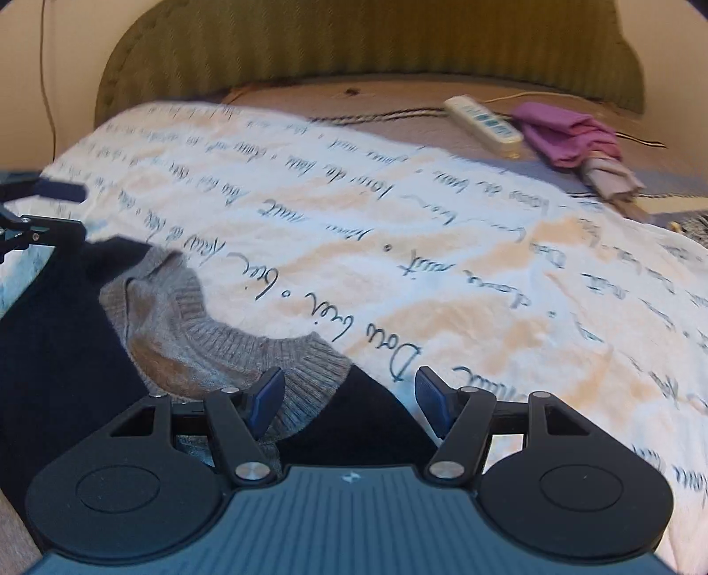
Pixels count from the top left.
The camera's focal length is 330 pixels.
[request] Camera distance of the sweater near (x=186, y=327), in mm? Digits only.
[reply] 172
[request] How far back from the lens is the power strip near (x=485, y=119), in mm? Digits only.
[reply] 478
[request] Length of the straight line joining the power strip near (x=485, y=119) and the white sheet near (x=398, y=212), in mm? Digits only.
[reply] 385
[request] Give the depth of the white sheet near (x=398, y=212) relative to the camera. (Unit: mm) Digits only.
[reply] 248
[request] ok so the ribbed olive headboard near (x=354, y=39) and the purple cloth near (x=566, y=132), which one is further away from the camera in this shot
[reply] ribbed olive headboard
